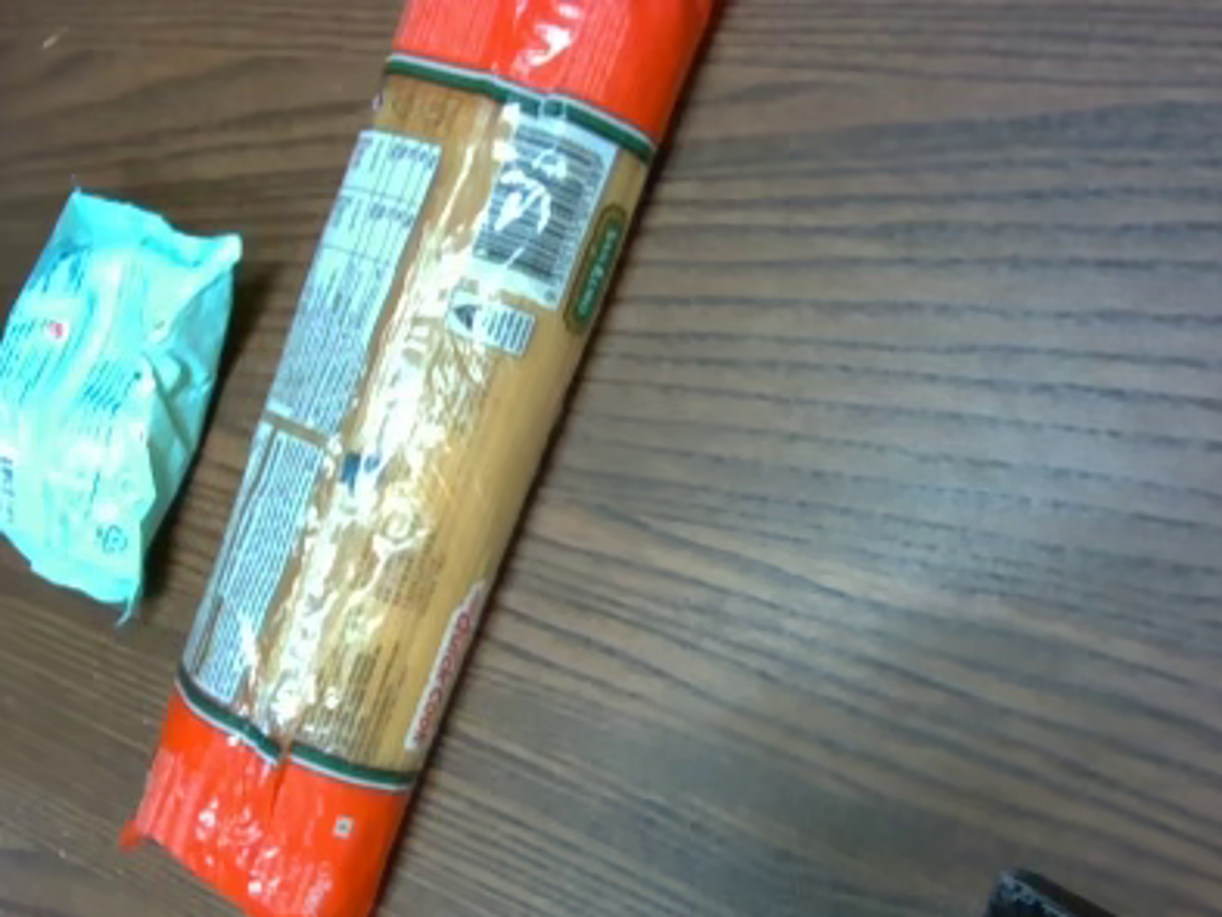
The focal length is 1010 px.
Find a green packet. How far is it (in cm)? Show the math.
Position in the image: (101, 387)
Edge pixels: (45, 577), (152, 216)
Span in the image = √((152 − 45)² + (577 − 216)²) = 377 px
Real span ≈ 12.6 cm
Depth = focal length × real span ÷ span in the image = 1010 × 12.6 ÷ 377 = 33.8 cm
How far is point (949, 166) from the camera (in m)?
0.246
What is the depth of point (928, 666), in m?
0.242
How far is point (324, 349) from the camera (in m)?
0.273
